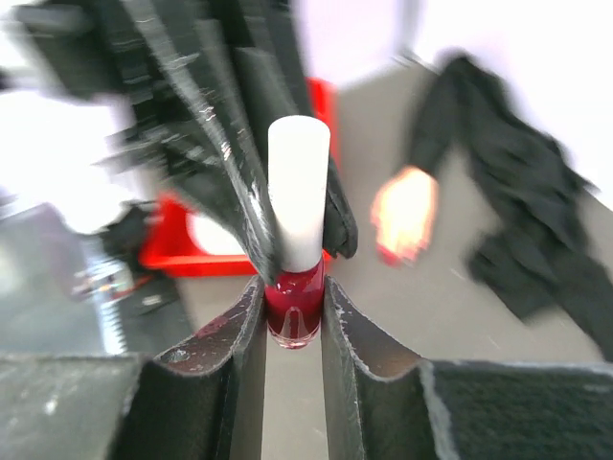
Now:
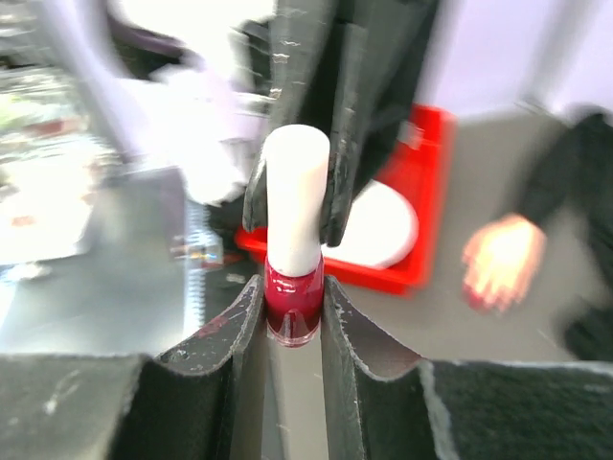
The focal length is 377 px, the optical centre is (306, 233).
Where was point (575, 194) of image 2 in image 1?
[455, 135]
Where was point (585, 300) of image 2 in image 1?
[483, 231]
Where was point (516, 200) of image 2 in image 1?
[407, 153]
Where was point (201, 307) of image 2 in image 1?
[121, 339]
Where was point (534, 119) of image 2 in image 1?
[409, 71]
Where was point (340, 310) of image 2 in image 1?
on the gripper
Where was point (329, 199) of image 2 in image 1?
moved
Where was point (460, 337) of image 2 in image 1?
[382, 296]
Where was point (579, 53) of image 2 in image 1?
[433, 2]
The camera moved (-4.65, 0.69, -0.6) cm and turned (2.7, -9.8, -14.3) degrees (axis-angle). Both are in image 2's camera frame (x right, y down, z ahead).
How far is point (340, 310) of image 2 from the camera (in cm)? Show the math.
Same point in image 1: it moves with the camera, so can't triangulate
Estimated depth ≈ 10.4 cm
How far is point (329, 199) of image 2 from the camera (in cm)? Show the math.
Same point in image 1: it moved, so can't triangulate
Estimated depth ≈ 11.9 cm
